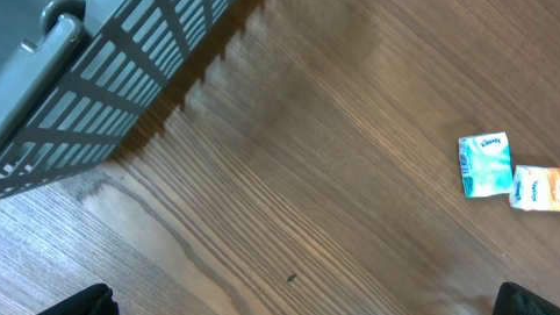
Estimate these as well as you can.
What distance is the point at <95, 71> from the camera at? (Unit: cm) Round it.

23

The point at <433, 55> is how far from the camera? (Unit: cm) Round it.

45

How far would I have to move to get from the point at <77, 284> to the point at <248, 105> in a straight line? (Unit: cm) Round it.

27

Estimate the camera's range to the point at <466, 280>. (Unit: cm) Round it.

45

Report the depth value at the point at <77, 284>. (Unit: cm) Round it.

42

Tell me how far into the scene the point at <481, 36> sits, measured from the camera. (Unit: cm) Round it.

45

